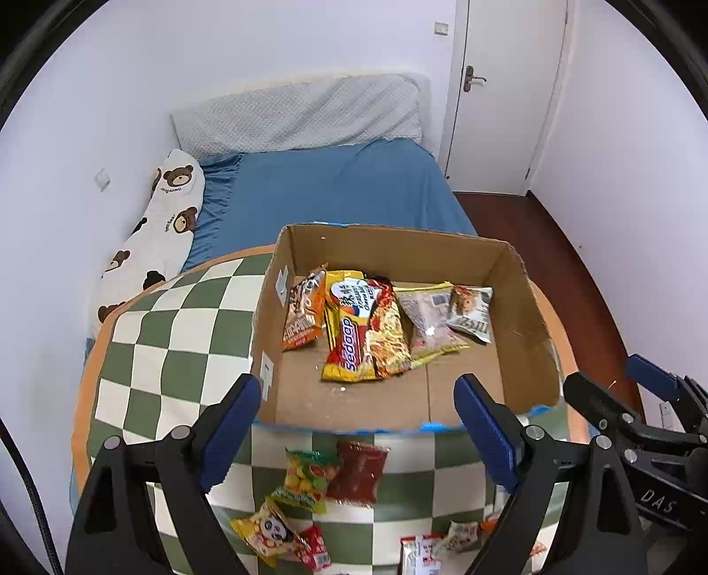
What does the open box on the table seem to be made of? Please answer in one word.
Cardboard
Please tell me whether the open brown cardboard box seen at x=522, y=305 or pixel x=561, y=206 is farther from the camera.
Pixel x=561, y=206
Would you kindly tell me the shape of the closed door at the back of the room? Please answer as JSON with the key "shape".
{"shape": "rectangular"}
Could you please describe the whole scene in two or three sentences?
A robot's dark grippers reach over a table with a green-and-white checked covering, where an open brown box holds several colourful packets. More packets lie on the table in front of the box. Behind the table are a bed with blue bedding, white walls and a closed white door.
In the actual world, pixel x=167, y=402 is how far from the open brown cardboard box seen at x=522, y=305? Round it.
Roughly 50 cm
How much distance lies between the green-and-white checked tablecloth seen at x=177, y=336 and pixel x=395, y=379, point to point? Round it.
Roughly 32 cm
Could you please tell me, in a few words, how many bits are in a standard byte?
Eight bits
